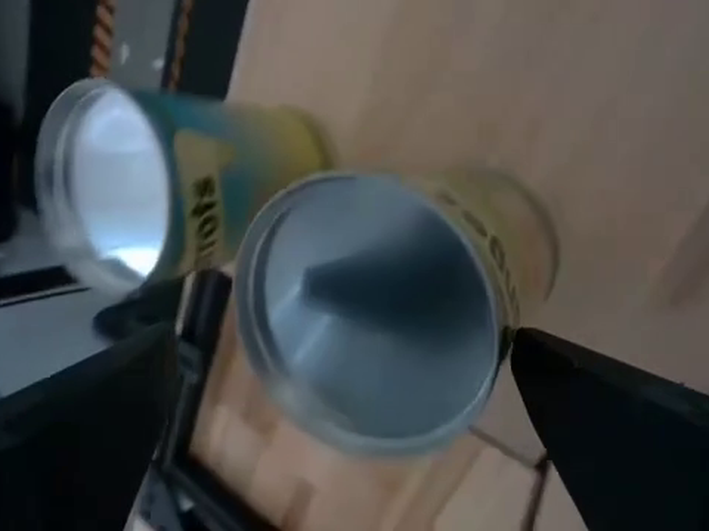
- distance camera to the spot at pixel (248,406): 13 inches.
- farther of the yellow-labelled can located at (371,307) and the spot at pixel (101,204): The spot at pixel (101,204).
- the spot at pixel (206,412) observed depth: 14 inches.
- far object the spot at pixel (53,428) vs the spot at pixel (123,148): The spot at pixel (123,148).
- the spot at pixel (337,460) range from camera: 12 inches.
